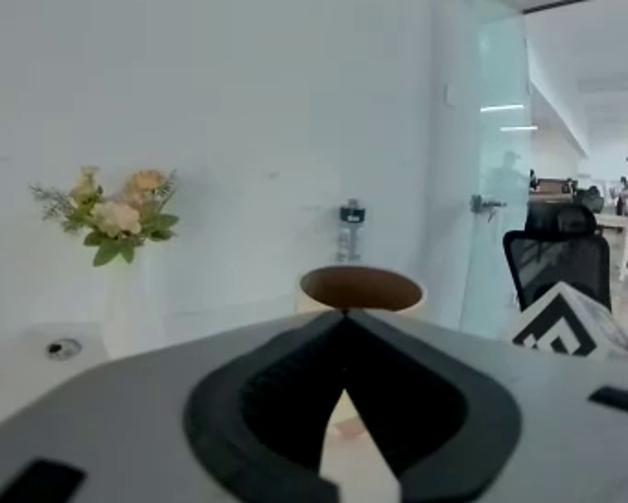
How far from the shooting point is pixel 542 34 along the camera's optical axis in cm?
127.6

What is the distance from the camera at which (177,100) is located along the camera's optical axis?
0.467m

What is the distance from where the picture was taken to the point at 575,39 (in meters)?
1.231

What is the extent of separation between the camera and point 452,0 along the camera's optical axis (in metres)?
0.779

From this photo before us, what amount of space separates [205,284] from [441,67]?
1075 mm

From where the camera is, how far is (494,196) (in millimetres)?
1219

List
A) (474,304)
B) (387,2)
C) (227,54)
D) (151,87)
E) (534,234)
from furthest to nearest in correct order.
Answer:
(474,304), (534,234), (387,2), (227,54), (151,87)

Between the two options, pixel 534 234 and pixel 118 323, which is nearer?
pixel 118 323

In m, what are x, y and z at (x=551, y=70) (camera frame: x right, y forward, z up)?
(2.384, 1.783, 1.658)

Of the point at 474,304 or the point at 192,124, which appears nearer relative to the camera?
the point at 192,124

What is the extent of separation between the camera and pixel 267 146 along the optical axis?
1.951ft

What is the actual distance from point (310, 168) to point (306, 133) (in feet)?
0.290

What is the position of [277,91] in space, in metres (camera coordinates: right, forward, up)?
(-0.092, 0.563, 0.362)

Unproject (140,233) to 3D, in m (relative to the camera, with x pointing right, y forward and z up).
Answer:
(-0.250, 0.376, 0.016)

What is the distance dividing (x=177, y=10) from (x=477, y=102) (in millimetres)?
1229

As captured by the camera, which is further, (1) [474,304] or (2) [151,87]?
(1) [474,304]

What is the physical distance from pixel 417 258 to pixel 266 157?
0.670 m

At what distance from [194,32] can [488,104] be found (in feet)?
4.290

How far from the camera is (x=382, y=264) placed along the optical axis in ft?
2.931

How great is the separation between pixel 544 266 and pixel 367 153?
0.906 m

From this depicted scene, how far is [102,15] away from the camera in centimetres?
33.1

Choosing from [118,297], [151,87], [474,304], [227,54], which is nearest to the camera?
[118,297]

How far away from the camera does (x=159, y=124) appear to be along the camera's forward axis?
46.4cm
